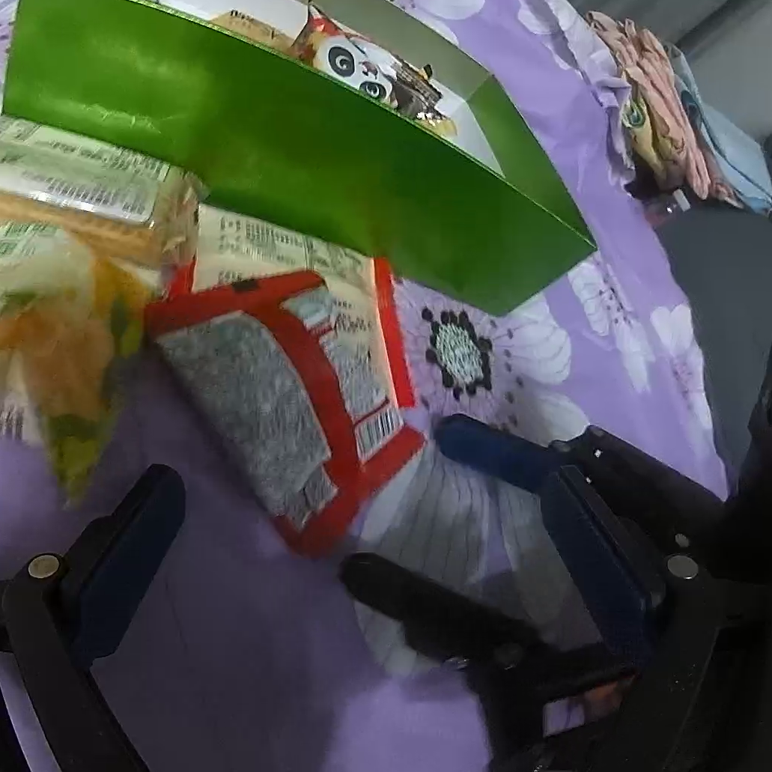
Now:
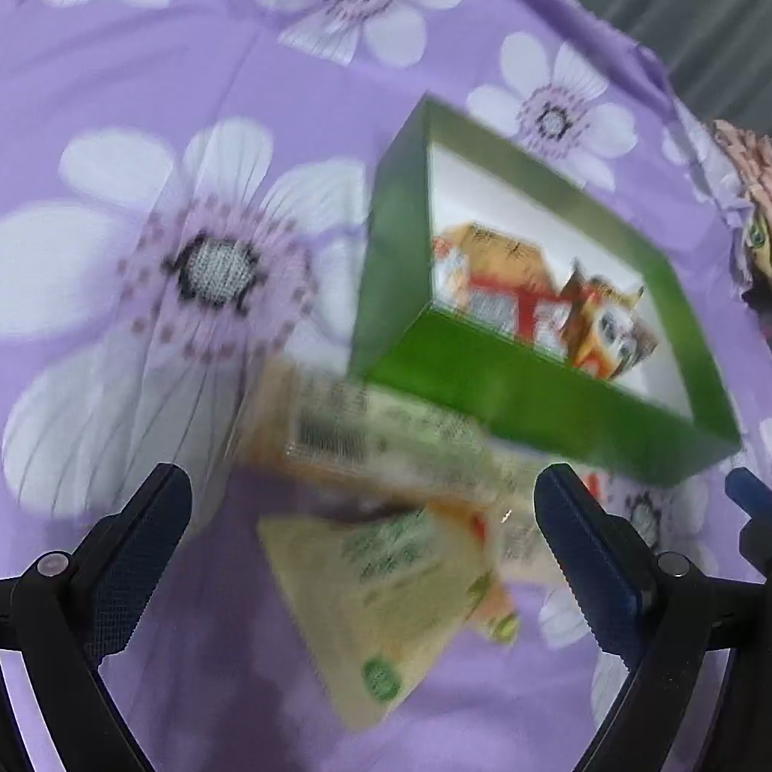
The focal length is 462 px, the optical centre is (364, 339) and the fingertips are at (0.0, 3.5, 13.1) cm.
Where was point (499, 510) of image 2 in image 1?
[164, 235]
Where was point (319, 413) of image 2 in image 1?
out of view
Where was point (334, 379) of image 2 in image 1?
out of view
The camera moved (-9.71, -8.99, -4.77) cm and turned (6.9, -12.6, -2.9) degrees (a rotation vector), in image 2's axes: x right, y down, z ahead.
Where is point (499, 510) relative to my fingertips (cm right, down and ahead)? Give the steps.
Match in image 1: (164, 235)
Lens distortion: too large to triangulate
Depth by eye ≈ 19.4 cm
Right of the camera ≈ 6.2 cm
Down from the camera ≈ 7.8 cm
Offset = (right, down, depth) - fingertips = (6.2, 7.8, 19.4) - (0.0, 3.5, 13.1) = (6.2, 4.3, 6.3) cm
Would closing now pinch that exact spot? no
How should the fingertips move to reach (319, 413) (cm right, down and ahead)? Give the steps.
Match in image 1: out of view, so can't triangulate
Depth by eye ≈ 16.5 cm
Right of the camera = (x - centre x) * depth / focal length = (319 - 364) * 16.5 / 462 = -1.6 cm
Down from the camera = (y - centre y) * depth / focal length = (413 - 339) * 16.5 / 462 = 2.6 cm
Offset = (right, down, depth) - fingertips = (-1.6, 2.6, 16.5) - (0.0, 3.5, 13.1) = (-1.6, -0.9, 3.4) cm
Would closing now pinch that exact spot? no
